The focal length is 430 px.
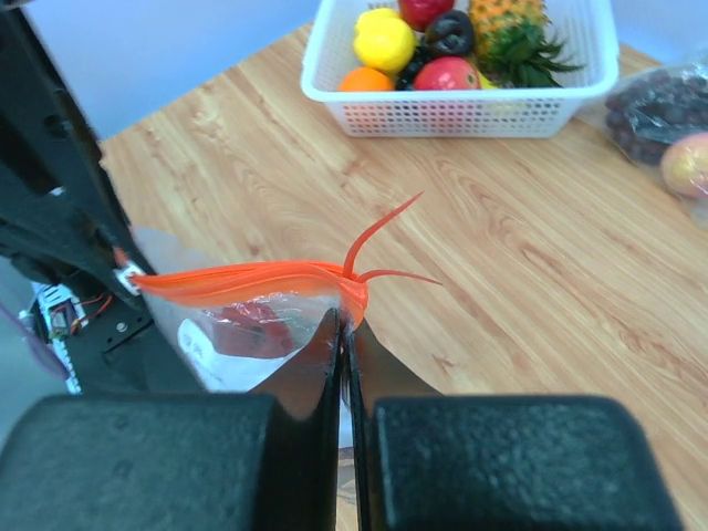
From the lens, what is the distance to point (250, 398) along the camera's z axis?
3.3 centimetres

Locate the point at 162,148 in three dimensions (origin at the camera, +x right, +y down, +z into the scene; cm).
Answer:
(-28.5, -17.5, 65.0)

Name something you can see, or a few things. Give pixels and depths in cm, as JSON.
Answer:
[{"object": "zip strip", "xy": [253, 279], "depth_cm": 15.3}]

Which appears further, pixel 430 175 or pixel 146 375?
pixel 430 175

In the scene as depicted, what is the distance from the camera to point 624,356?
0.41 metres

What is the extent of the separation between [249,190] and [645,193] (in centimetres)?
48.4

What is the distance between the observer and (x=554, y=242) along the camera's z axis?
473 mm

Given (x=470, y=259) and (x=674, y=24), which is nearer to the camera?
(x=470, y=259)

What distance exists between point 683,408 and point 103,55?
0.85 meters

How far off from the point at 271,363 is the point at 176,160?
0.55 m

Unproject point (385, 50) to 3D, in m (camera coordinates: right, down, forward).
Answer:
(0.045, -0.266, 0.531)

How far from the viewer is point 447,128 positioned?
1.765ft

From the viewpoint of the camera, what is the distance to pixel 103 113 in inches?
27.61

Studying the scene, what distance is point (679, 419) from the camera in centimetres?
37.4

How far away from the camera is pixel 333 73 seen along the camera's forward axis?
56.5 cm

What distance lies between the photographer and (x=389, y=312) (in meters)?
0.47

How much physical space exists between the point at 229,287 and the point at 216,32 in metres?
0.71

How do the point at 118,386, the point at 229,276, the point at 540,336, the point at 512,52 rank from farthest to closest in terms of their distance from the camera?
the point at 512,52, the point at 118,386, the point at 540,336, the point at 229,276
